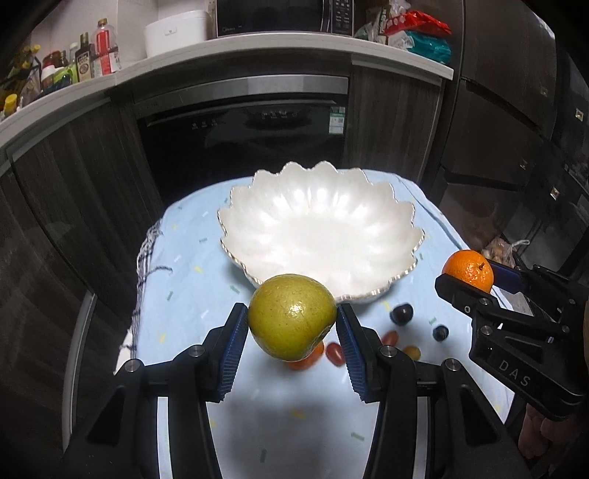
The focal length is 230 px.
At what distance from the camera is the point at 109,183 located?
0.410m

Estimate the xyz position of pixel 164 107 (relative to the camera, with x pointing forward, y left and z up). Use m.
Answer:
(0.435, 0.334, 0.376)

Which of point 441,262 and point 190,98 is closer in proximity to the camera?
point 441,262

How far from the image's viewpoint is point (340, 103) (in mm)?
507

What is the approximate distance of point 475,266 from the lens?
0.120 metres

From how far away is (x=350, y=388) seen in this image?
7.90 inches

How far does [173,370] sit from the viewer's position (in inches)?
2.47

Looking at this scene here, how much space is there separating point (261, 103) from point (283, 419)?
632 mm

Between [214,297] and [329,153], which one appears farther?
[329,153]

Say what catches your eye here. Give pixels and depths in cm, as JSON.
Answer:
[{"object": "green citrus", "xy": [292, 316], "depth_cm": 10.0}, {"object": "table", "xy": [183, 294], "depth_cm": 27.8}]

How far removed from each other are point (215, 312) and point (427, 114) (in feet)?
2.551

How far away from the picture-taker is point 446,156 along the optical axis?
22.33 inches

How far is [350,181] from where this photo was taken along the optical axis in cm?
38.3

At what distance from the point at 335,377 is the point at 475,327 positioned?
163 mm

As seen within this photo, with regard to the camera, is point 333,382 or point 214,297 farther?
point 214,297

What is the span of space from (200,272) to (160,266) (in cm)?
7.2

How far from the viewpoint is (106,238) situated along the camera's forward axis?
40.4 cm

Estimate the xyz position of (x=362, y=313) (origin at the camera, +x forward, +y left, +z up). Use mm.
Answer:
(264, -88, -79)
